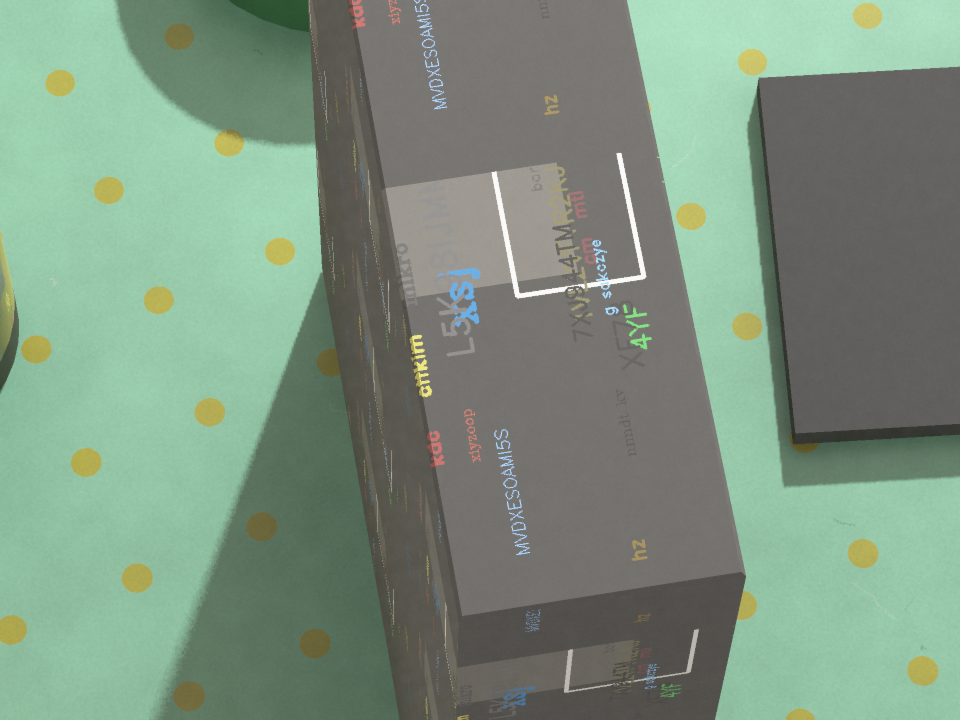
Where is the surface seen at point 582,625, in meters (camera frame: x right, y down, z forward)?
(0.019, 0.050, 0.795)

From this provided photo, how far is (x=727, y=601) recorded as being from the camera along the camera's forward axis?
796mm

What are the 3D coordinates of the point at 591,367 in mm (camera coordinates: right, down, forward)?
(21, 1, 799)

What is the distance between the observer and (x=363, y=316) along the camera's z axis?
3.122 ft

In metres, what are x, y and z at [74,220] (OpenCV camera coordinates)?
(-0.109, -0.037, 1.131)

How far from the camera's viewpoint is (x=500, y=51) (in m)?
0.824

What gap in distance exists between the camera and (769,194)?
3.712ft

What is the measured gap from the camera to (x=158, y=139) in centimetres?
114.1

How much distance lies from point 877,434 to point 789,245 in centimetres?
5.7

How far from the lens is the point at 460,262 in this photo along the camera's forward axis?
0.807m

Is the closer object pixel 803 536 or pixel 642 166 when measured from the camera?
pixel 642 166

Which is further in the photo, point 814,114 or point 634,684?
point 814,114

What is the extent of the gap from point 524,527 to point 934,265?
357 millimetres

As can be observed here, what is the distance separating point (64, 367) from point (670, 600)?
359mm

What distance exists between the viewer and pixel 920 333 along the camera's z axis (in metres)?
1.114

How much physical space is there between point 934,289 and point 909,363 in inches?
0.89

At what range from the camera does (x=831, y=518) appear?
3.616ft

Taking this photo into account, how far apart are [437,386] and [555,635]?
0.052m

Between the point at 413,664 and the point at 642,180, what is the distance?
0.191 m

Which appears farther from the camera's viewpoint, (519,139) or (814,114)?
(814,114)

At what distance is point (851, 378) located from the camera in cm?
110.9
